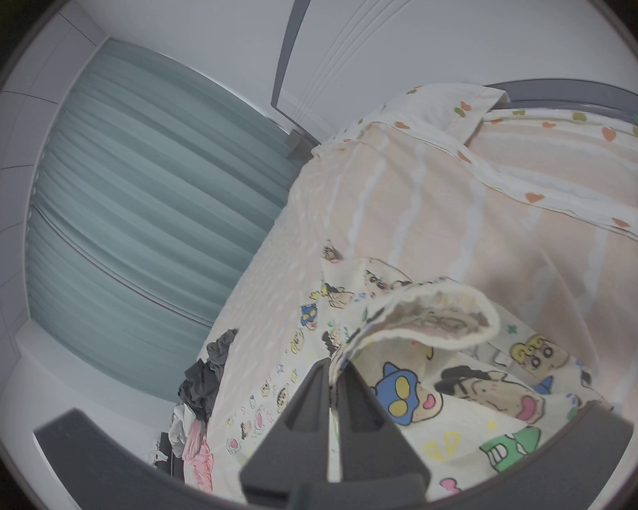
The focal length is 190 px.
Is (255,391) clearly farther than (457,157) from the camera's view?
Yes

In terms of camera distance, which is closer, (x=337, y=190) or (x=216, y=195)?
(x=337, y=190)

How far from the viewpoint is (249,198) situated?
1358 mm

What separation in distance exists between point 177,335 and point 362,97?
2.20 metres

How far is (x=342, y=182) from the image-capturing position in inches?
12.20

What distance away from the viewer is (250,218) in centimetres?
140.4

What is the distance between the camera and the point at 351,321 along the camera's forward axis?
211 millimetres

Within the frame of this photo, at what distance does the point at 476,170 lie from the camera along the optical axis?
177mm

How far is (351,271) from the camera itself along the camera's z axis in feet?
0.84

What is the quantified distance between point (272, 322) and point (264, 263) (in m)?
0.45

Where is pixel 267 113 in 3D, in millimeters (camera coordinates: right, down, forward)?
(-383, -1031, 1152)

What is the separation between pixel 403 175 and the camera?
0.22m

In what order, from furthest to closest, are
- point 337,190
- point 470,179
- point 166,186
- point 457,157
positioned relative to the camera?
point 166,186, point 337,190, point 457,157, point 470,179

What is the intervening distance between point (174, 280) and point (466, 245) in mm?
1807

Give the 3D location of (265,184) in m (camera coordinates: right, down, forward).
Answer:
(-0.427, -0.557, 1.413)

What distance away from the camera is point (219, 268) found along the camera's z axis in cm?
143.2

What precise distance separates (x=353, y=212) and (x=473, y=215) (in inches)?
6.61

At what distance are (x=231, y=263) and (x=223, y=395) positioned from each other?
1.09 metres

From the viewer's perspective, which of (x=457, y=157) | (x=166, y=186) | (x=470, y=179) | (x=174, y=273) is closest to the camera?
(x=470, y=179)

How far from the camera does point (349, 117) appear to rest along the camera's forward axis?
0.63m

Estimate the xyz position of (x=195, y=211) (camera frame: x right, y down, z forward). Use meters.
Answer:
(-0.928, -0.335, 1.243)

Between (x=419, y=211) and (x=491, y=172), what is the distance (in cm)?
11.6

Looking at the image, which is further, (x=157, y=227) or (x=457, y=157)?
(x=157, y=227)
